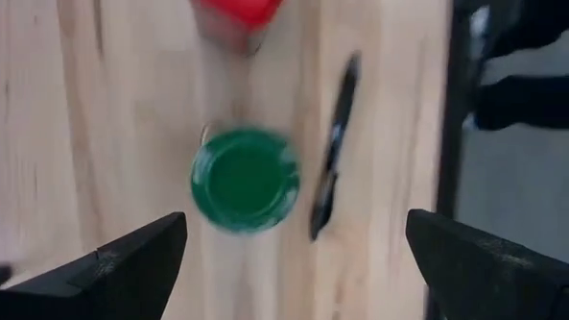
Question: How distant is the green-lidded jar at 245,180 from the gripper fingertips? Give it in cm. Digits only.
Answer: 2.9

